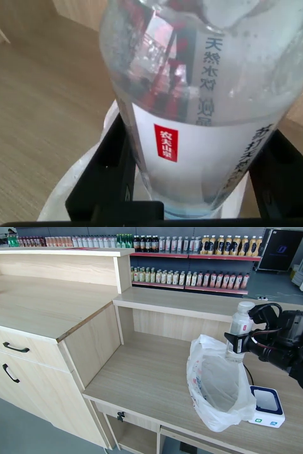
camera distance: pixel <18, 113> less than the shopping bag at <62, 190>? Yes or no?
no
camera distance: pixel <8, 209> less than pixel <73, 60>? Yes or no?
yes
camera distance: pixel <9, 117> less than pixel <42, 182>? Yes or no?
no
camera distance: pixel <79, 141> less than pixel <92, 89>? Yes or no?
yes
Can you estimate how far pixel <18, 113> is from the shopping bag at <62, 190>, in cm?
I'd say 21.9 cm.
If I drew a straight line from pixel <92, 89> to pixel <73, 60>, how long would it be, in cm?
9.6 cm
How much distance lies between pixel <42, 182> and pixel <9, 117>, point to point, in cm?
About 14.7 cm apart.
